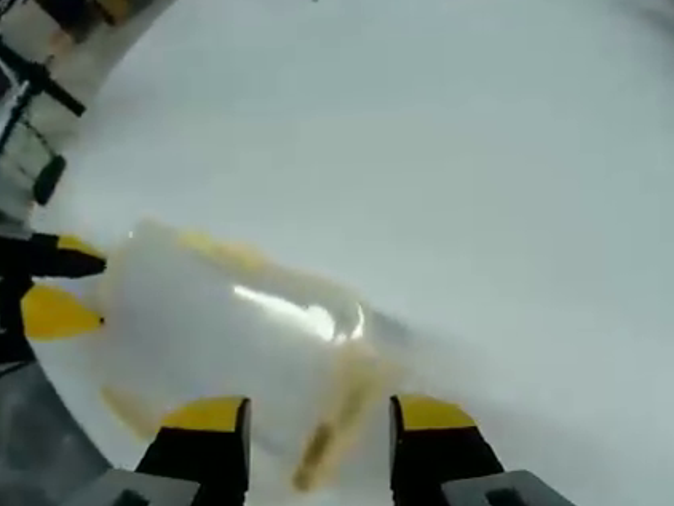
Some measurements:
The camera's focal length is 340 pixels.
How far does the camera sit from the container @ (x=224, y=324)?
0.23 m
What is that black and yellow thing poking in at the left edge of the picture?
The tips of another gripper
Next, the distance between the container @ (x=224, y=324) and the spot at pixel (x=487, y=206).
0.20 m
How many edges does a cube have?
A cube has twelve edges.
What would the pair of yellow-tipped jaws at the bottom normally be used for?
They are used for grasping and holding objects.
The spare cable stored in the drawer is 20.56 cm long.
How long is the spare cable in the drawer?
20.56 cm
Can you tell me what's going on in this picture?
A blurry wrist-camera view shows black and yellow gripper jaws near a clear, shiny object with yellowish edges on a white surface.
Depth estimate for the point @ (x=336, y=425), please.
0.19 m
